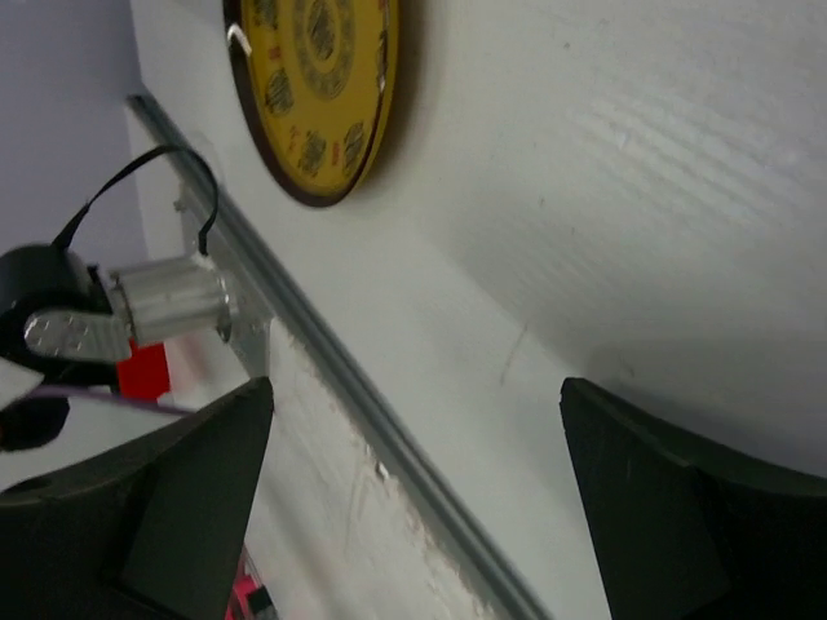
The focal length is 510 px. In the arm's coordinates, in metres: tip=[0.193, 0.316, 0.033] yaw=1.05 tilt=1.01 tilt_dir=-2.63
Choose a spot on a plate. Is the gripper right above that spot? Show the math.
Plate: at (314, 61)
Going straight down, the gripper lands at: (525, 348)
Gap right in the image ≈ -0.129 m
Gap up in the image ≈ 0.097 m
Image right, in the arm's axes = (cos(yaw), sin(yaw)) = (cos(1.05), sin(1.05)) = (0.498, 0.867)
Image up, in the arm's axes = (-sin(yaw), cos(yaw)) = (-0.867, 0.498)
Move = gap right * image right + gap up * image up = -0.129 * (0.498, 0.867) + 0.097 * (-0.867, 0.498) = (-0.148, -0.064) m
Target = tip + move = (0.193, 0.316) + (-0.148, -0.064) = (0.045, 0.252) m
Distance to move = sqrt((-0.148)^2 + (-0.064)^2) = 0.161 m
Lined up (within 0.02 m)? 0.161 >= 0.02, so no
